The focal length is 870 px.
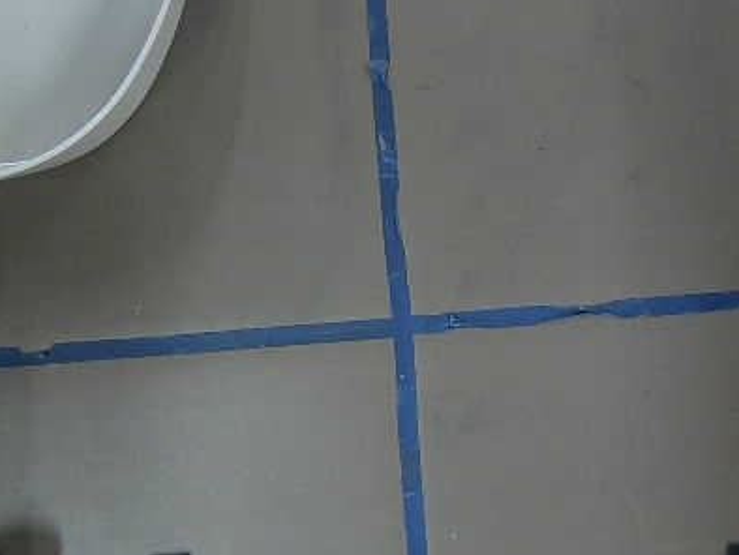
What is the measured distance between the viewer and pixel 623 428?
44.6cm

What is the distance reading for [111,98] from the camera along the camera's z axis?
0.408 meters

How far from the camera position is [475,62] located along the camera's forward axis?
1.445 ft

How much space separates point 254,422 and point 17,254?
14.6cm

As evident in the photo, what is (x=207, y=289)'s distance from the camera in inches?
17.41

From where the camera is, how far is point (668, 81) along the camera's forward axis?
44.1 cm

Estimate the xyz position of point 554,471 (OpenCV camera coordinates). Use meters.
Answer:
(0.094, 0.099, 0.446)

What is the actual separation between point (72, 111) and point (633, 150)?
28.4cm

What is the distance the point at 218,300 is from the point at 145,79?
11.5cm

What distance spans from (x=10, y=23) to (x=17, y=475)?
226mm

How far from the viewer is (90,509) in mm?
444

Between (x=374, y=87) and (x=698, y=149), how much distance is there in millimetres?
169

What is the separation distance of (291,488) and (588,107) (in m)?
0.245

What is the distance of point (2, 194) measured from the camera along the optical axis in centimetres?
44.0

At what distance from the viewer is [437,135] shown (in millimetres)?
441

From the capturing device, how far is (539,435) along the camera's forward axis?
0.446 meters

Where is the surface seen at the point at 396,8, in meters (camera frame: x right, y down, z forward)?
(0.014, -0.137, 0.439)

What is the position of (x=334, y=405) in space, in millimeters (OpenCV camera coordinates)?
(-18, 65, 444)
